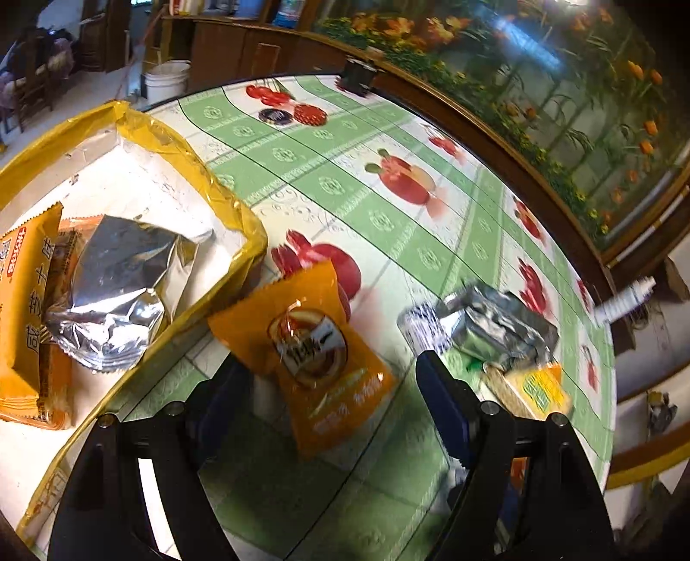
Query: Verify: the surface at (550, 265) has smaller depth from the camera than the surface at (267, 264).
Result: nope
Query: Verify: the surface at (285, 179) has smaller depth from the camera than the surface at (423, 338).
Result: nope
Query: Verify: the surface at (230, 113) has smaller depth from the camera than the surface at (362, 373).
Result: nope
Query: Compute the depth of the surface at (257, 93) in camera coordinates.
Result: 25.0 centimeters
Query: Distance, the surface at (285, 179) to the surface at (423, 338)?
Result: 14.9 centimeters
